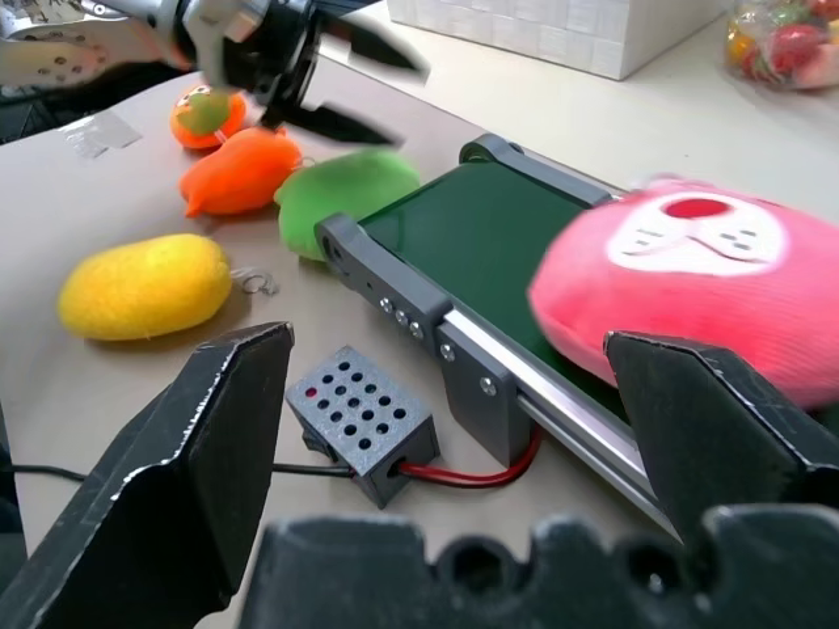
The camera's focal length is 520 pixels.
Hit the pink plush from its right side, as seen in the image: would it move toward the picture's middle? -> yes
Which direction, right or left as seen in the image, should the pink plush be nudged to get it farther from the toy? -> right
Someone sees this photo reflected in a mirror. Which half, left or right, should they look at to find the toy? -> right
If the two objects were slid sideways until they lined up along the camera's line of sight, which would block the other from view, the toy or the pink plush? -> the pink plush
